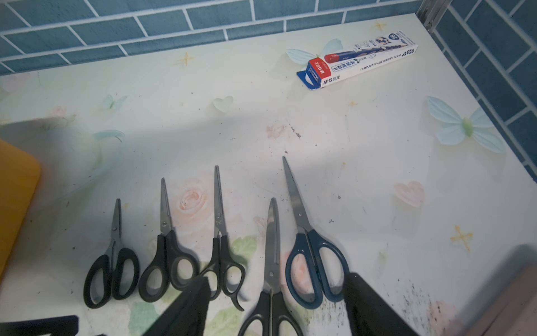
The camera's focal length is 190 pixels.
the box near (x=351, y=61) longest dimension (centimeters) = 20.9
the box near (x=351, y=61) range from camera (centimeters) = 32.0
